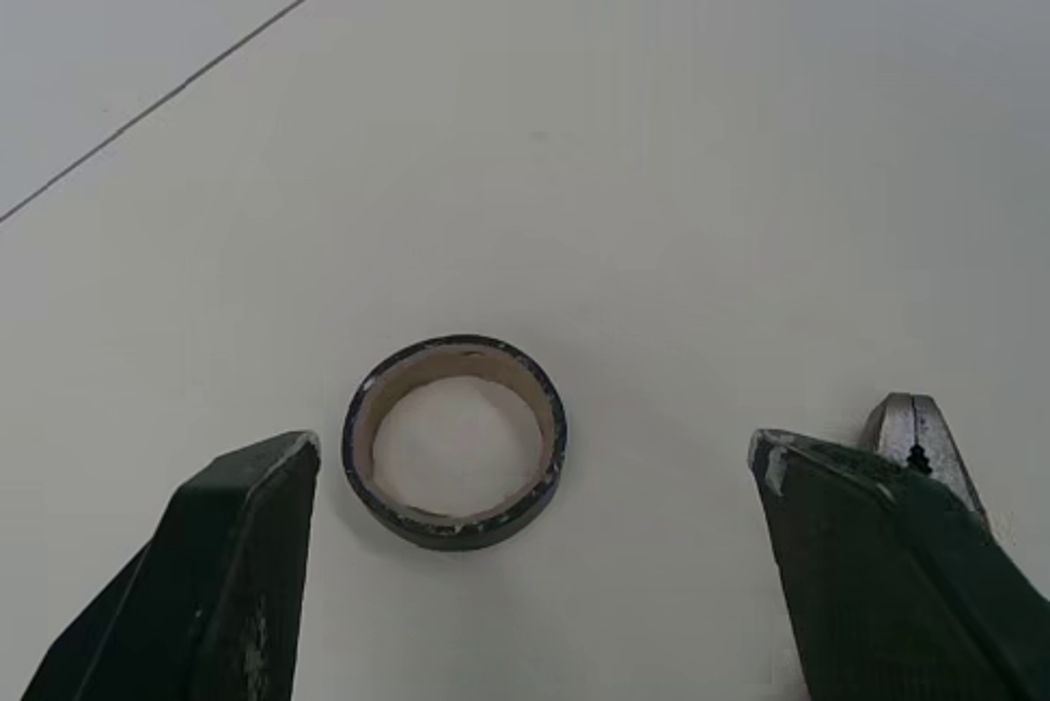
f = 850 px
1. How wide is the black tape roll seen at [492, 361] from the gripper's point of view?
I'd say 1.6 in.
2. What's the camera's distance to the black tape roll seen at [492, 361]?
Approximately 6.6 in.
